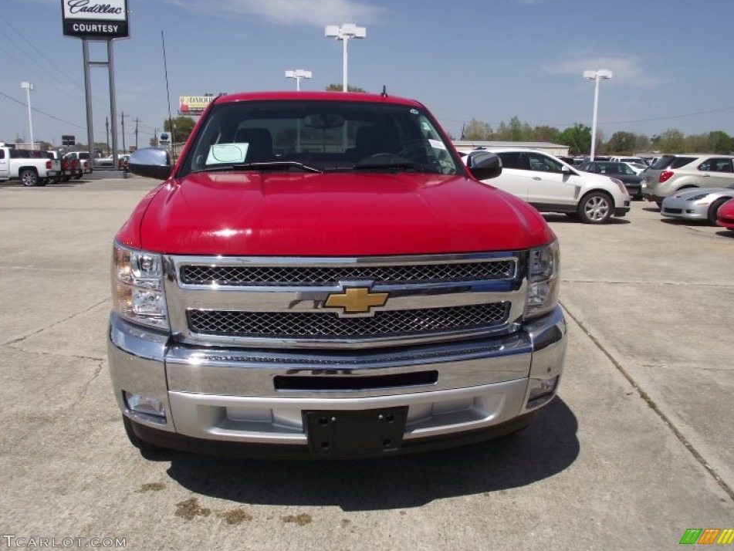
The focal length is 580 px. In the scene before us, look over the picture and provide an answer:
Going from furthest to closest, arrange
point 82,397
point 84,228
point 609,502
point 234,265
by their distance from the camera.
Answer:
point 84,228 → point 82,397 → point 609,502 → point 234,265

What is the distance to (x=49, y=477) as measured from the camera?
267 cm

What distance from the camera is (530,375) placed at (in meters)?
2.40

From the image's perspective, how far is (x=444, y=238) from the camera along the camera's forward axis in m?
2.24

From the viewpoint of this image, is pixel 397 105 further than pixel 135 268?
Yes

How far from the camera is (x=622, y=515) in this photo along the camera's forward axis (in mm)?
2483

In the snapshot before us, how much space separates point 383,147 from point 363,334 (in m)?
1.74

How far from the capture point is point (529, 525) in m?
2.41

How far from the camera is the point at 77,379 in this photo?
150 inches

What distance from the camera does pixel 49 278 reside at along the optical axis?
22.1ft

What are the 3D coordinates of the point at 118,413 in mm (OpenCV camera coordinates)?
(-1443, 799, 3343)

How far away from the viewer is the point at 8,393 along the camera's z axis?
11.7 ft

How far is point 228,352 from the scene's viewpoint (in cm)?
217

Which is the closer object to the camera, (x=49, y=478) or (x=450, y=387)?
(x=450, y=387)

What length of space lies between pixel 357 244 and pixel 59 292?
16.9 feet

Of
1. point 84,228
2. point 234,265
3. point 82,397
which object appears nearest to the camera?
point 234,265

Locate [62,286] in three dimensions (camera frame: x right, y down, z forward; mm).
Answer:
(-3381, 123, 6365)

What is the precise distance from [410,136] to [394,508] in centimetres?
228

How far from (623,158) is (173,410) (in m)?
40.5

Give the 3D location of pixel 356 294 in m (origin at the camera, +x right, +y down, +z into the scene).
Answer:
(-0.04, 0.07, 2.16)

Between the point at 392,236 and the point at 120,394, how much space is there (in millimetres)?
1292

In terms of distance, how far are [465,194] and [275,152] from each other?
4.23 feet
